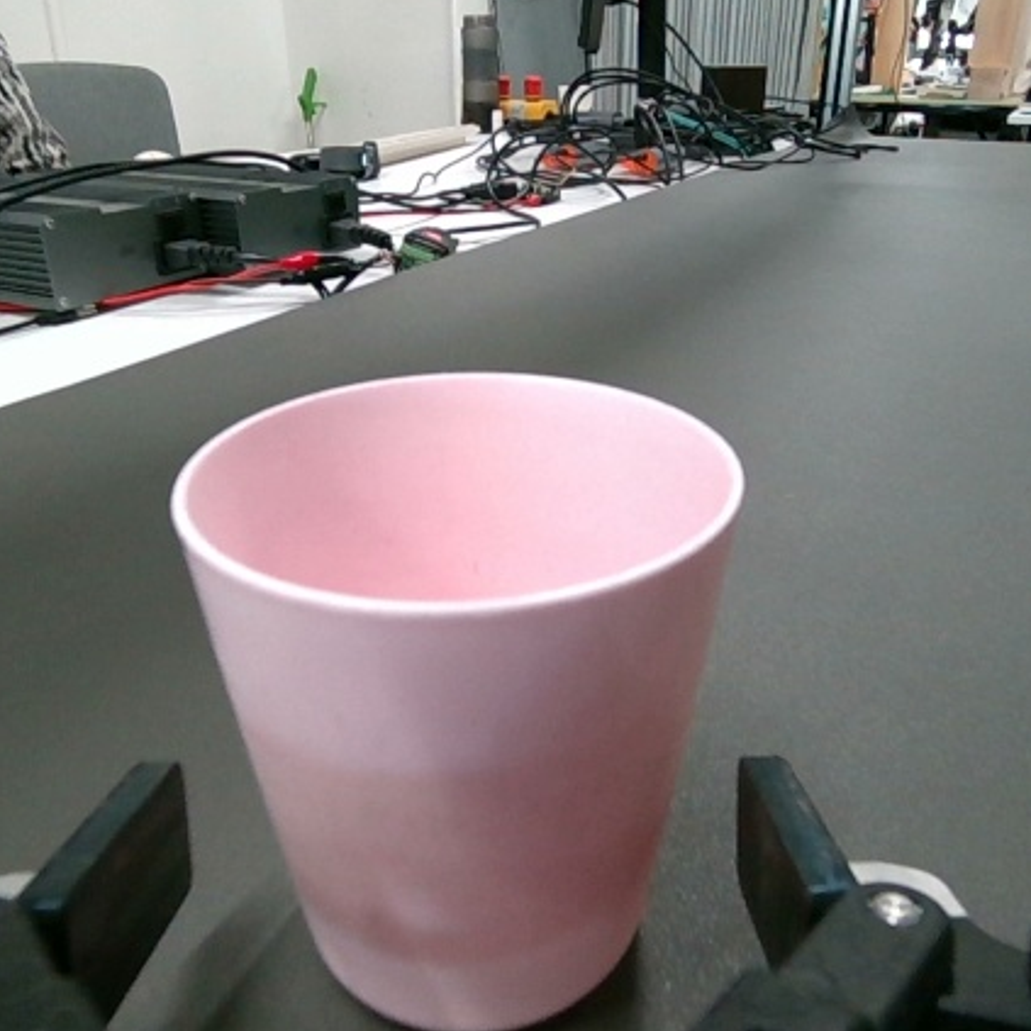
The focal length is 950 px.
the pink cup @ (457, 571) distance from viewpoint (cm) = 16.5
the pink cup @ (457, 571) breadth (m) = 0.062
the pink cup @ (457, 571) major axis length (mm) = 98
